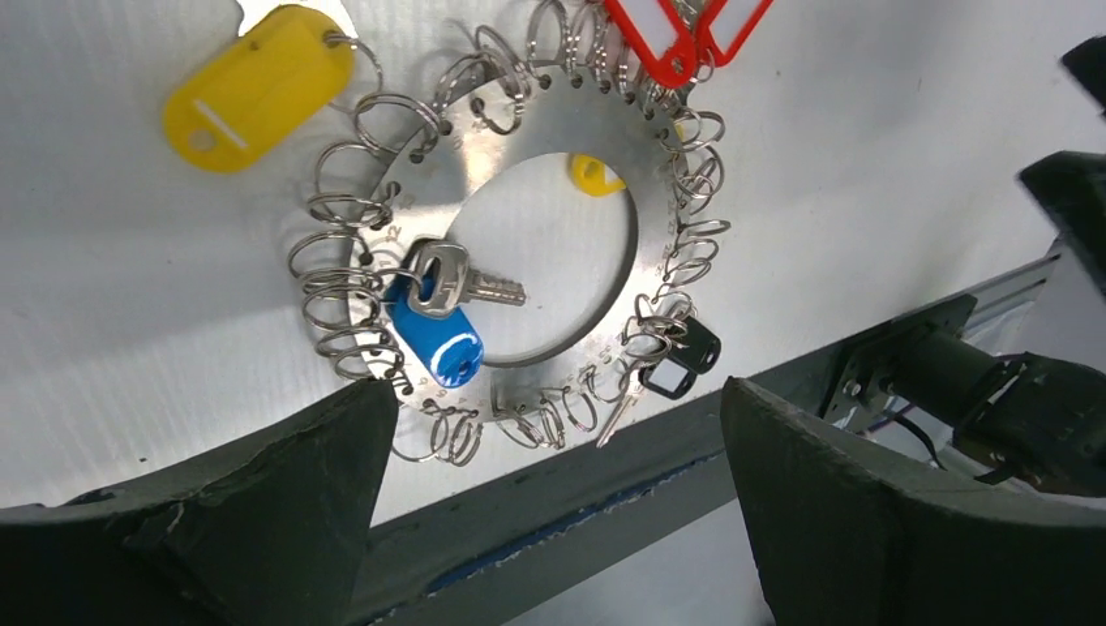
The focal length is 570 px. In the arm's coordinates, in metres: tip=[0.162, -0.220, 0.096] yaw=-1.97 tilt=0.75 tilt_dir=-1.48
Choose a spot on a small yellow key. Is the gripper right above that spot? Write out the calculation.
Small yellow key: pixel (282, 72)
Where the gripper would land: (448, 303)
Gap right in the image ~ -0.033 m
Gap up in the image ~ 0.073 m
Image right, in the arm's axes = (cos(yaw), sin(yaw)) = (cos(-1.97), sin(-1.97)) = (-0.389, -0.921)
Image up, in the arm's axes = (-sin(yaw), cos(yaw)) = (0.921, -0.389)
Move = gap right * image right + gap up * image up = -0.033 * (-0.389, -0.921) + 0.073 * (0.921, -0.389) = (0.080, 0.002) m
Goal = tip + move = (0.162, -0.220) + (0.080, 0.002) = (0.242, -0.218) m
Distance to move = sqrt(0.080**2 + 0.002**2) = 0.080 m
Lined up (within 0.02 m)? 0.080 >= 0.02, so no
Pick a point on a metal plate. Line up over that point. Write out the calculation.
Metal plate: pixel (578, 118)
Where the gripper would land: (448, 303)
Gap right in the image ~ 0.053 m
Gap up in the image ~ 0.052 m
Image right, in the arm's axes = (cos(yaw), sin(yaw)) = (cos(-1.97), sin(-1.97)) = (-0.389, -0.921)
Image up, in the arm's axes = (-sin(yaw), cos(yaw)) = (0.921, -0.389)
Move = gap right * image right + gap up * image up = 0.053 * (-0.389, -0.921) + 0.052 * (0.921, -0.389) = (0.027, -0.069) m
Goal = tip + move = (0.162, -0.220) + (0.027, -0.069) = (0.189, -0.289) m
Distance to move = sqrt(0.027**2 + (-0.069)**2) = 0.074 m
Lined up before moving (within 0.02 m)? 0.074 >= 0.02, so no
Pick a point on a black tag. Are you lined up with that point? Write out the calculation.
Black tag: pixel (697, 355)
Where the gripper would land: (448, 303)
Gap right in the image ~ 0.133 m
Gap up in the image ~ -0.077 m
Image right, in the arm's axes = (cos(yaw), sin(yaw)) = (cos(-1.97), sin(-1.97)) = (-0.389, -0.921)
Image up, in the arm's axes = (-sin(yaw), cos(yaw)) = (0.921, -0.389)
Move = gap right * image right + gap up * image up = 0.133 * (-0.389, -0.921) + (-0.077) * (0.921, -0.389) = (-0.123, -0.093) m
Goal = tip + move = (0.162, -0.220) + (-0.123, -0.093) = (0.039, -0.313) m
Distance to move = sqrt((-0.123)**2 + (-0.093)**2) = 0.154 m
Lined up (within 0.02 m)? 0.154 >= 0.02, so no
